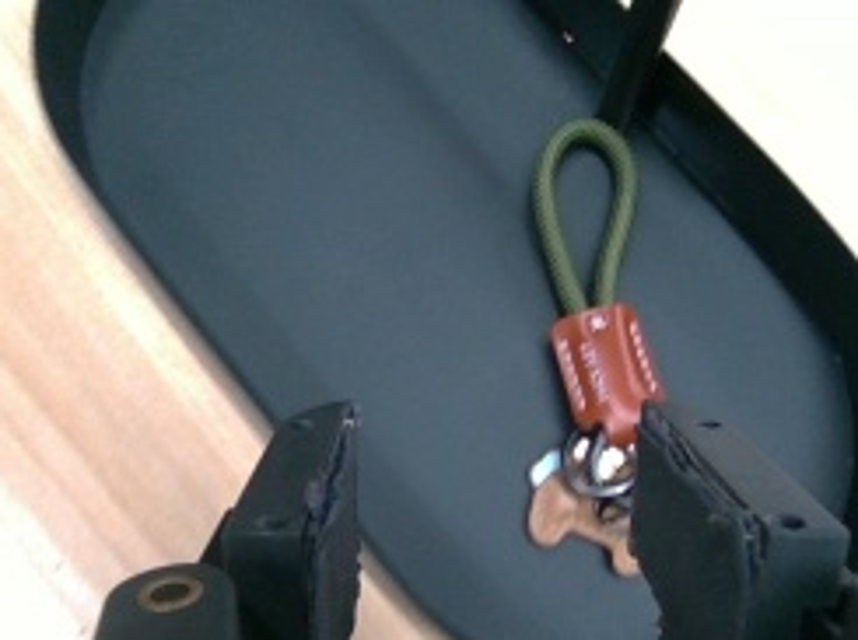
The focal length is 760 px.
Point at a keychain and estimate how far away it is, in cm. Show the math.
Pixel: (579, 477)
Opposite edges: (594, 539), (599, 123)
Size in pixels = √((599 - 594)² + (539 - 123)²) = 416 px
True size ≈ 13.0 cm
Depth = focal length · true size / size in pixels = 760 · 13.0 / 416 = 23.8 cm
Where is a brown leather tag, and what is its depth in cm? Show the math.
Pixel: (600, 354)
Opposite edges: (587, 314), (630, 443)
Size in pixels = √((630 - 587)² + (443 - 314)²) = 136 px
True size ≈ 4.0 cm
Depth = focal length · true size / size in pixels = 760 · 4.0 / 136 = 22.4 cm
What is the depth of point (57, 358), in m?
0.232
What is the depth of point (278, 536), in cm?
7.2
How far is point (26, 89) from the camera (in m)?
0.248
